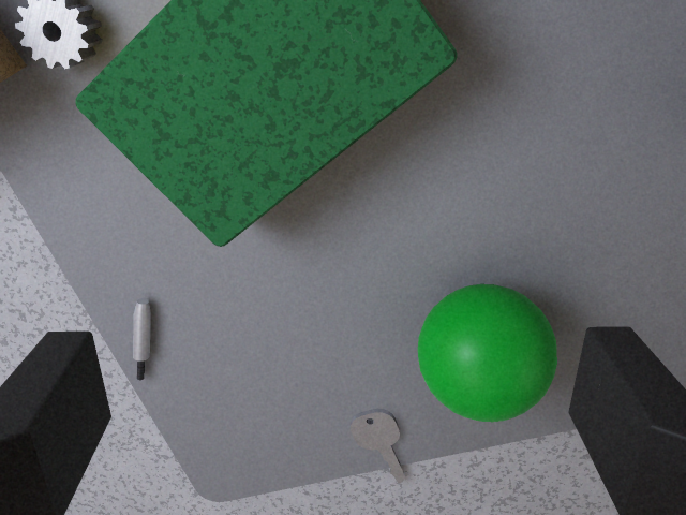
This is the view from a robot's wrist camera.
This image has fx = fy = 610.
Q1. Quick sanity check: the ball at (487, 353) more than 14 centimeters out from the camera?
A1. Yes

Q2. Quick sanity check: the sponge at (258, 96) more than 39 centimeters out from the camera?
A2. No

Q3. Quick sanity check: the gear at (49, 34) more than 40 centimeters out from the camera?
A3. No

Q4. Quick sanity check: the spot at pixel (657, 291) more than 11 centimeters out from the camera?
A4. Yes

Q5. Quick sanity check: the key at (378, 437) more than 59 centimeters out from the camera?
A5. No

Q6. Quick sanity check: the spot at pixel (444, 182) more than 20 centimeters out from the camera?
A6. Yes

